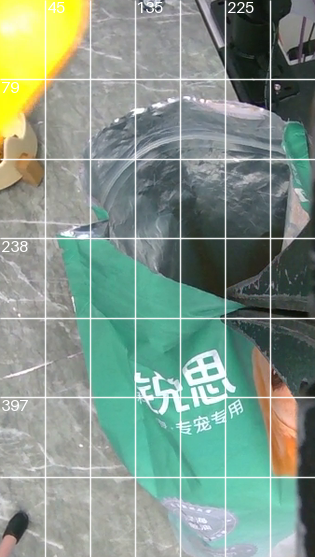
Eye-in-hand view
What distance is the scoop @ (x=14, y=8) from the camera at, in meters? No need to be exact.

0.17 m.

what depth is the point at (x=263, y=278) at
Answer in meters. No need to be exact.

Its depth is about 0.10 m.

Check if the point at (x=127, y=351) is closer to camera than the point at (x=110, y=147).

yes

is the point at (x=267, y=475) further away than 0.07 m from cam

yes

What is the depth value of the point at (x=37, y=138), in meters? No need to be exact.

About 0.58 m.

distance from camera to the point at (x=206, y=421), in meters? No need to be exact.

It's 0.15 m away.

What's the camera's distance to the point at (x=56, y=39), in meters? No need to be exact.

It's about 0.18 m away.

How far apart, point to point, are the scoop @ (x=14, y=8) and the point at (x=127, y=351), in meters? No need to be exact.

Roughly 0.15 m in a straight line.

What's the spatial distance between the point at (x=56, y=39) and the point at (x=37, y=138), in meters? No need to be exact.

~0.44 m

